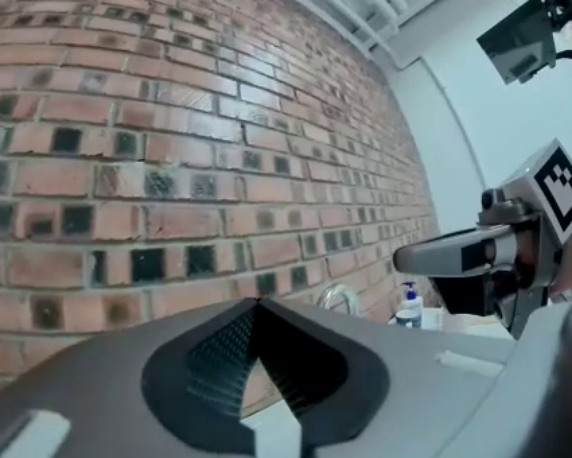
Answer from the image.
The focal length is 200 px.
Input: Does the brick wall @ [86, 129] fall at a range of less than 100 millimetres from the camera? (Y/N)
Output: N.
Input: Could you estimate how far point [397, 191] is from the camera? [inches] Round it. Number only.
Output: 35
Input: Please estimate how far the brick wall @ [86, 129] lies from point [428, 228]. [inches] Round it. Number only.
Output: 59
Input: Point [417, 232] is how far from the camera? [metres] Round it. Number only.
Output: 0.98
